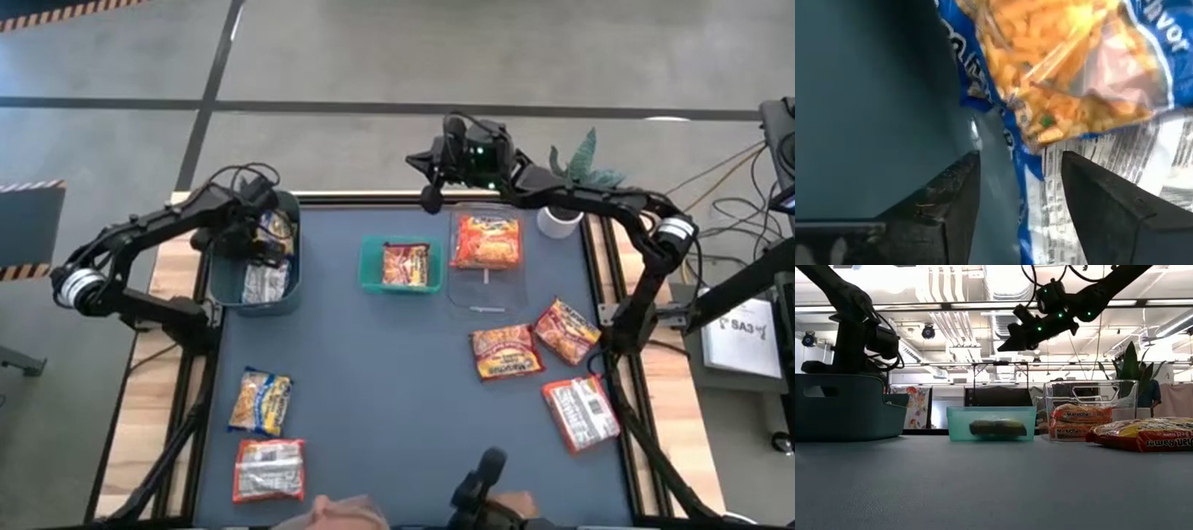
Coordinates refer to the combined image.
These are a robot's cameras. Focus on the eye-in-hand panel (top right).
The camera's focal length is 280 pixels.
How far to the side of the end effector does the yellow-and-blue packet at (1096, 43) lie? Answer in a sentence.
Seen from the wrist camera, the yellow-and-blue packet at (1096, 43) is offset from the fingertips by 20 mm to the right.
